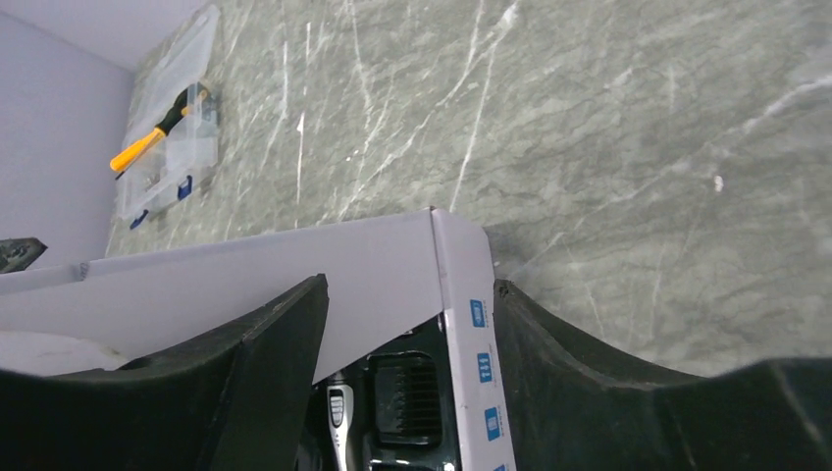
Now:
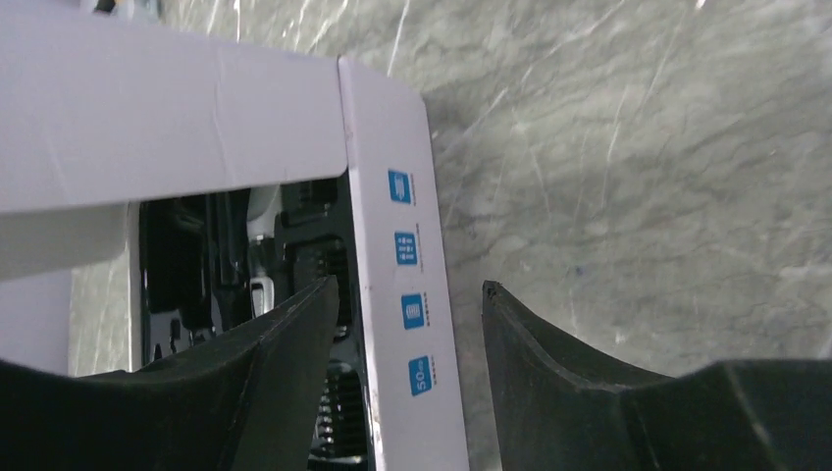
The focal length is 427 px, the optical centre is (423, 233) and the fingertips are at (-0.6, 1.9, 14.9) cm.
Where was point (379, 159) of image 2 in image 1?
[463, 291]
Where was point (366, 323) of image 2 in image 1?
[462, 438]
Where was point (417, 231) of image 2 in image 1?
[490, 350]
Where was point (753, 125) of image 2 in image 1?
[769, 284]
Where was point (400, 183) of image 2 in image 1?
[478, 310]
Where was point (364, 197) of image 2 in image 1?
[457, 326]
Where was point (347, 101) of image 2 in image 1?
[443, 247]
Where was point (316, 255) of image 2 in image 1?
[397, 368]
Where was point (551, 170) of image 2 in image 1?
[604, 303]
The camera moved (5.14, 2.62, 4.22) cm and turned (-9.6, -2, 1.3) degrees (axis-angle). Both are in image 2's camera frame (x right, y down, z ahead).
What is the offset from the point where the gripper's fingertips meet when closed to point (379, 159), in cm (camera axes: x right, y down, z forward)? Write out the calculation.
Match in image 1: (463, 291)
Lens distortion: small
Corrected for the turn = (463, 291) rotated by (9.6, 2, -1.3) degrees = (478, 218)
Shift in x = 478 - 379 = 99 px
Pixels from centre = 478 - 423 = 55 px
Depth = (focal length * move right - pixels from centre * move ahead) / shift = (427 * 5.14 - 55 * 4.22) / 99 = (2194.78 - 232.1) / 99 = 1962.68 / 99 = 19.8 cm
Right of the camera = (x - centre x) * depth / focal length = (379 - 423) * 19.8 / 427 = -2.0 cm
Down from the camera = (y - centre y) * depth / focal length = (159 - 233) * 19.8 / 427 = -3.4 cm
Offset = (right, down, depth) - fingertips = (-2.0, -3.4, 19.8) - (-0.6, 1.9, 14.9) = (-1.4, -5.3, 4.9) cm
If I closed now, would that point be between the fingertips? no
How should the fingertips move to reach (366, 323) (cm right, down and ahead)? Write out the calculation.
Match in image 1: (462, 438)
Lens distortion: small
Corrected for the turn = (462, 438) rotated by (9.6, 2, -1.3) degrees = (478, 355)
Shift in x = 478 - 366 = 112 px
Pixels from centre = 478 - 423 = 55 px
Depth = (focal length * move right - pixels from centre * move ahead) / shift = (427 * 5.14 - 55 * 4.22) / 112 = (2194.78 - 232.1) / 112 = 1962.68 / 112 = 17.5 cm
Right of the camera = (x - centre x) * depth / focal length = (366 - 423) * 17.5 / 427 = -2.3 cm
Down from the camera = (y - centre y) * depth / focal length = (323 - 233) * 17.5 / 427 = 3.7 cm
Offset = (right, down, depth) - fingertips = (-2.3, 3.7, 17.5) - (-0.6, 1.9, 14.9) = (-1.7, 1.8, 2.6) cm
If I closed now, would that point be between the fingertips? no
